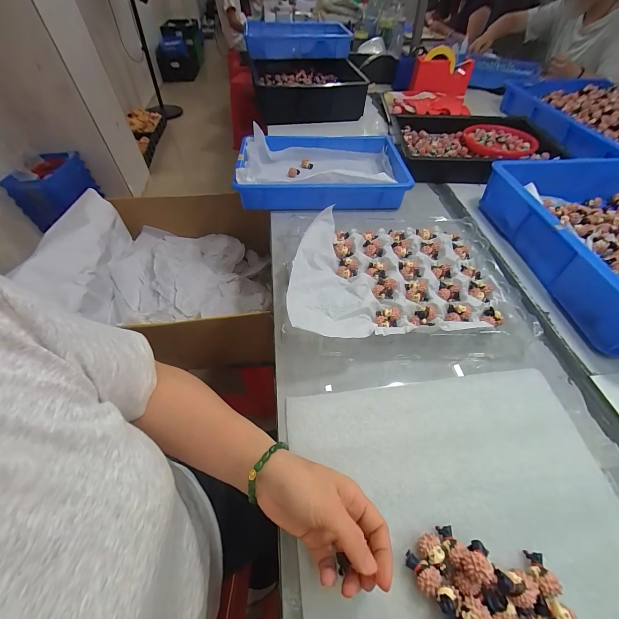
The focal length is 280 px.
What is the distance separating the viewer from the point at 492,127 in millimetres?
794

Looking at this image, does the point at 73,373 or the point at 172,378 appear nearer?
the point at 73,373

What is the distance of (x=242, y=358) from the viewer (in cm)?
62.2

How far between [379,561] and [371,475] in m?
0.084

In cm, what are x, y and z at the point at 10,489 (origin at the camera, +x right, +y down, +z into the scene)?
(-15.2, 9.1, 14.4)

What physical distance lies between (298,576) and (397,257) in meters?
0.422

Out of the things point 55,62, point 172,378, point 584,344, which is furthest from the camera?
point 55,62

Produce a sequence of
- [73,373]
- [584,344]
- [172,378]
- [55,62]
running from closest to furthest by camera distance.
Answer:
[73,373] < [172,378] < [584,344] < [55,62]

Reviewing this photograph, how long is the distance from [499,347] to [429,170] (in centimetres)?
47.3

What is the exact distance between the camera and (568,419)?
0.347 metres

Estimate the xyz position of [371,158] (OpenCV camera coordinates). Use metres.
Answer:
(0.163, -0.400, 0.751)

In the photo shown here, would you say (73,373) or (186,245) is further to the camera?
(186,245)

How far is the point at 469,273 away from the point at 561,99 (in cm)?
93.5

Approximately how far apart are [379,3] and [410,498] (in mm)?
1764

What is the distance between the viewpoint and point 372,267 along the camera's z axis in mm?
451

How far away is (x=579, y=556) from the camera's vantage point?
267mm

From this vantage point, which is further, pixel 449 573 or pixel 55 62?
pixel 55 62

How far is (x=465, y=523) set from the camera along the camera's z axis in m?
0.277

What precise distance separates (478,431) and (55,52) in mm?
2581

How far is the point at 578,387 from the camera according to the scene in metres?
0.374

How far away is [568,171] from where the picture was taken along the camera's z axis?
60.3 cm

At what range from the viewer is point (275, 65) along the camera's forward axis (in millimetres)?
1087

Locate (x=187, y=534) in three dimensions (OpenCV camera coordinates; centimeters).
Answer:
(-11.8, 21.7, 27.4)
